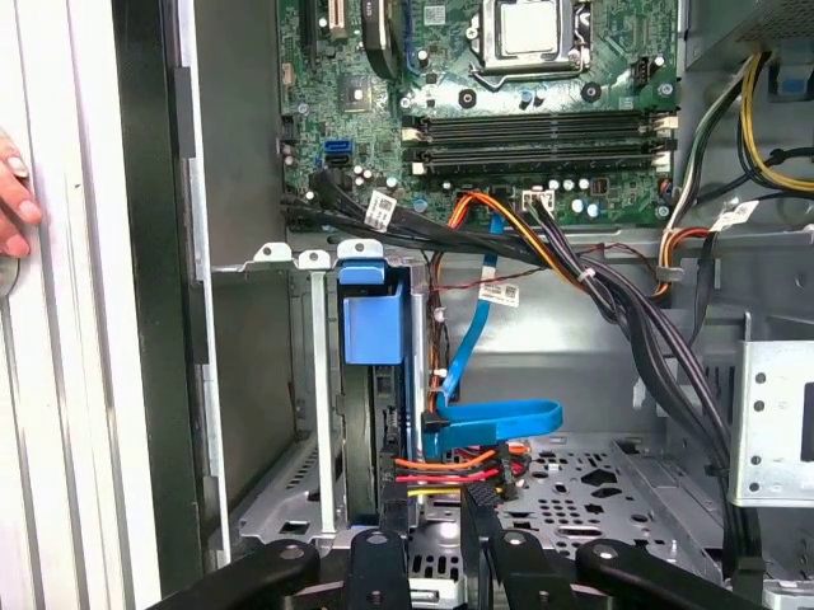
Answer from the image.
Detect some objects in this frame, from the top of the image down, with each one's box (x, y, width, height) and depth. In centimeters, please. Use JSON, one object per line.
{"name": "green motherboard", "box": [279, 0, 398, 226], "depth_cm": 30.7}
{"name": "CPU socket", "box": [467, 0, 123, 90], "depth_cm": 30.3}
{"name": "yellow cable", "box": [740, 56, 74, 136], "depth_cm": 27.9}
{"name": "black cable bundle", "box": [674, 79, 69, 147], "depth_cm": 30.2}
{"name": "black RAM slot", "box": [403, 111, 258, 35], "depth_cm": 30.4}
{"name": "black RAM slot", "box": [412, 145, 256, 30], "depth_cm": 28.9}
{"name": "metal drive bracket", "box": [337, 239, 47, 22], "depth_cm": 18.8}
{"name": "metal drive bracket", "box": [244, 243, 93, 293], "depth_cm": 19.1}
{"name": "metal drive bracket", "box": [729, 341, 85, 167], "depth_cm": 17.8}

